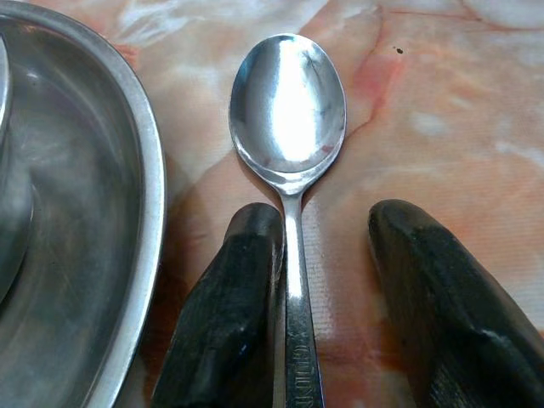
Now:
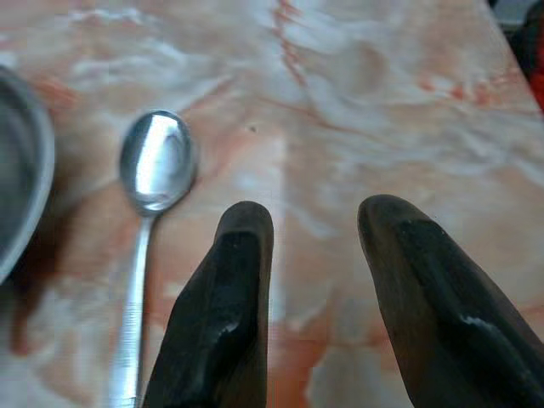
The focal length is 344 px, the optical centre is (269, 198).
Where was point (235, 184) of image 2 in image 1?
[410, 129]
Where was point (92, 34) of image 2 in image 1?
out of view
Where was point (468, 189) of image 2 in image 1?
out of view
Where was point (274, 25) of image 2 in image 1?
out of view
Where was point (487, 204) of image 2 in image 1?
out of view
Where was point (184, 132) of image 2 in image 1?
[325, 58]
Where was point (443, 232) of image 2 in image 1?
on the gripper
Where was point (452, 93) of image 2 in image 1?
out of view
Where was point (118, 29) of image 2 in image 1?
out of view
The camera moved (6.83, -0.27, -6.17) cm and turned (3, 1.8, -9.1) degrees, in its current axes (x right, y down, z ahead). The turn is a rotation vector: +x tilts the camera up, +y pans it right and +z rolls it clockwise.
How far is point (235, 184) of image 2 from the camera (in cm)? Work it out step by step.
Same point in image 1: (410, 129)
Lens distortion: small
Corrected for the turn = (410, 129) rotated by (-3, -1.8, 9.1) degrees = (404, 170)
Parallax in x = 404 - 235 = 169 px
Pixels from centre = 404 - 269 = 135 px
Depth = (focal length × move right - pixels from centre × move ahead) / parallax = (344 × 6.83 - 135 × (-6.17)) / 169 = (2349.52 - (-832.95)) / 169 = 3182.47 / 169 = 18.8 cm
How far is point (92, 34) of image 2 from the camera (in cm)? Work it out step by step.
Same point in image 1: out of view, so can't triangulate
Depth by eye ≈ 25.2 cm
